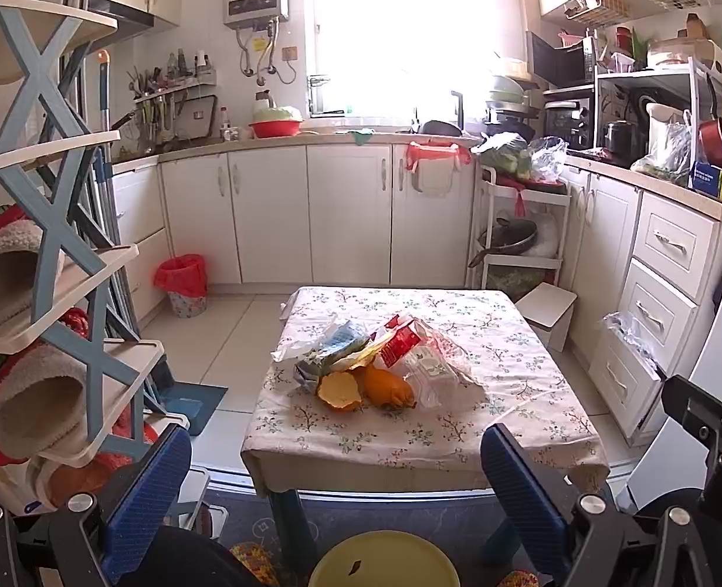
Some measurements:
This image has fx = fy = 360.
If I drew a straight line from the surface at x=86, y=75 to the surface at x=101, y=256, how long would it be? 194 cm
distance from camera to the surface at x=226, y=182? 156 cm
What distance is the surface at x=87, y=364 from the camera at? 32 cm
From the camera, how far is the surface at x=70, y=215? 40 cm
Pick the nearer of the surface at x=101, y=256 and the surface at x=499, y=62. the surface at x=101, y=256
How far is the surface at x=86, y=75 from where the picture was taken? 132 cm
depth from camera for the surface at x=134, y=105 168 cm
